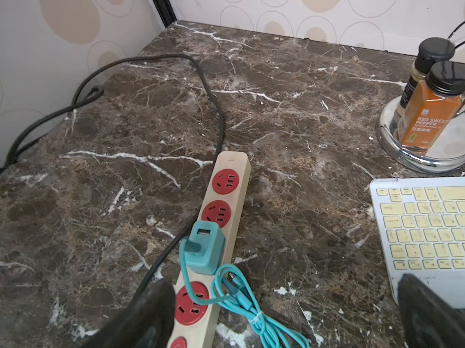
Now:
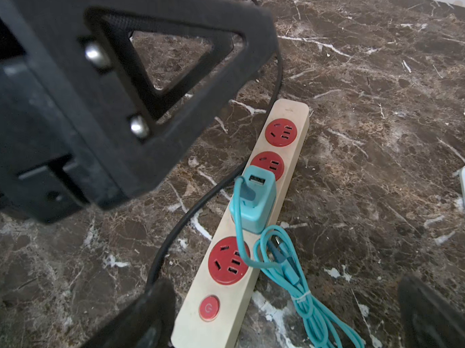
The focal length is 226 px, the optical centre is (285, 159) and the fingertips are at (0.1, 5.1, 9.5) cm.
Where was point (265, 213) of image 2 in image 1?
[215, 256]
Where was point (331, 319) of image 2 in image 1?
[280, 329]
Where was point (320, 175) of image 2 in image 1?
[264, 210]
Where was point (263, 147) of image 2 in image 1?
[211, 197]
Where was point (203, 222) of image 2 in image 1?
[166, 274]
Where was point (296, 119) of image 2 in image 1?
[237, 167]
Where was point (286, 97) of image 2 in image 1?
[229, 146]
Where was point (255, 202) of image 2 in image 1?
[203, 251]
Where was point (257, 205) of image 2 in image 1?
[205, 253]
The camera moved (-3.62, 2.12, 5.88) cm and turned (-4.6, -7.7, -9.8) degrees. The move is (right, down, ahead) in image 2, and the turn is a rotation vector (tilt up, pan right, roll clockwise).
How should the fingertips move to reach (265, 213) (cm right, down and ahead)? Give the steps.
In image 1: (215, 256)
Lens distortion: small
With the camera's turn undone = (215, 256) rotated by (4.6, 7.7, 9.8) degrees = (236, 222)
Disparity in x = 236 − 265 = -29 px
Pixels from centre = 236 − 285 = -49 px
Depth = (focal length × move right − pixels from centre × move ahead) / disparity = (226 × (-3.62) − (-49) × 5.88) / (-29) = (-818.12 − (-288.12)) / (-29) = -530 / (-29) = 18.3 cm
Right of the camera ≈ -1.6 cm
Down from the camera ≈ 4.0 cm
From the fingertips = (right, down, depth) − fingertips = (-1.6, 4.0, 18.3) − (0.1, 5.1, 9.5) = (-1.7, -1.1, 8.8) cm
Is that point where the fingertips would close? no
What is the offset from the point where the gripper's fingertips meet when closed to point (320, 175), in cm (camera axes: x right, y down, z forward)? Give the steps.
In image 1: (264, 210)
Lens distortion: small
With the camera's turn undone = (264, 210) rotated by (4.6, 7.7, 9.8) degrees = (288, 189)
Disparity in x = 288 − 320 = -32 px
Pixels from centre = 288 − 285 = 3 px
Depth = (focal length × move right − pixels from centre × move ahead) / disparity = (226 × (-3.62) − 3 × 5.88) / (-32) = (-818.12 − 17.64) / (-32) = -835.76 / (-32) = 26.1 cm
Right of the camera ≈ 4.0 cm
Down from the camera ≈ 1.6 cm
From the fingertips = (right, down, depth) − fingertips = (4.0, 1.6, 26.1) − (0.1, 5.1, 9.5) = (3.9, -3.5, 16.6) cm
Is that point where the fingertips would close? no
